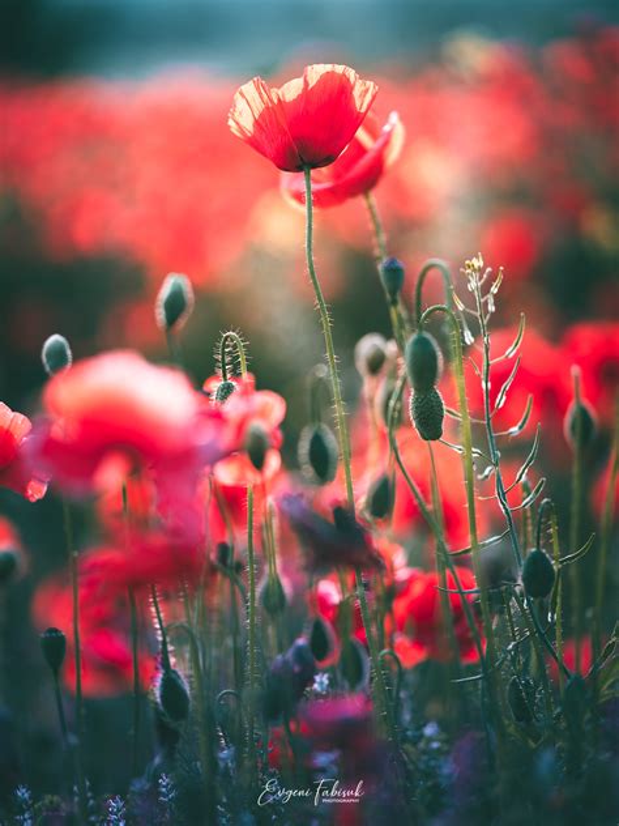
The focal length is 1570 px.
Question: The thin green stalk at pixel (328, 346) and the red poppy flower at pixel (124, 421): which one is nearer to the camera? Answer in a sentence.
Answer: The red poppy flower is closer.

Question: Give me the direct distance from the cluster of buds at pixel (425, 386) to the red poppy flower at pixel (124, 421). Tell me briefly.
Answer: Looks like 6.6 inches.

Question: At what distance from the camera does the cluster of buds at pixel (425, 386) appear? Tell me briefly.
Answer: Looks like 27.3 inches.

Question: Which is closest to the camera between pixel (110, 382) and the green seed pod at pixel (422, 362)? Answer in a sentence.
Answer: Pretty sure it's pixel (110, 382).

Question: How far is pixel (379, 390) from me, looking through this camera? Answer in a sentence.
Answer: Its depth is about 32.8 inches.

